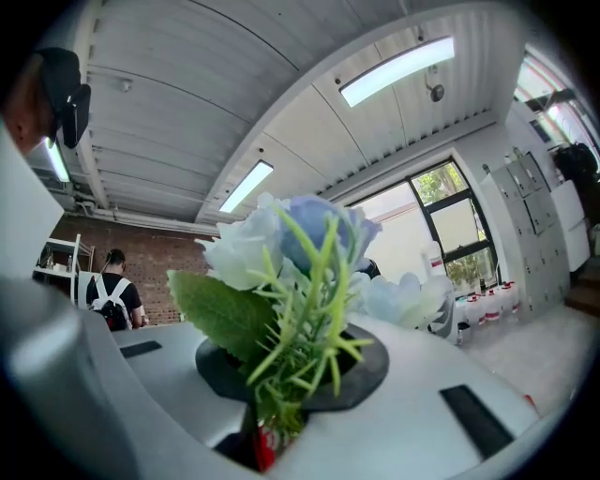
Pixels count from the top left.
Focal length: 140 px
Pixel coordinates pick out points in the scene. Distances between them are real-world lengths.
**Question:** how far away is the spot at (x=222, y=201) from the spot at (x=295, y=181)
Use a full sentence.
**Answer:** The Euclidean distance from the spot at (x=295, y=181) to the spot at (x=222, y=201) measures 1.43 metres.

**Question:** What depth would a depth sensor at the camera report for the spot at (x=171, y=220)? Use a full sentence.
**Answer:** The estimated depth of the spot at (x=171, y=220) from the camera is 2.06 metres.

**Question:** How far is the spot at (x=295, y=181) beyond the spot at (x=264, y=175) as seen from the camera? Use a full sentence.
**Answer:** The depth of the spot at (x=295, y=181) minus the depth of the spot at (x=264, y=175) comes out to 0.76 metres.

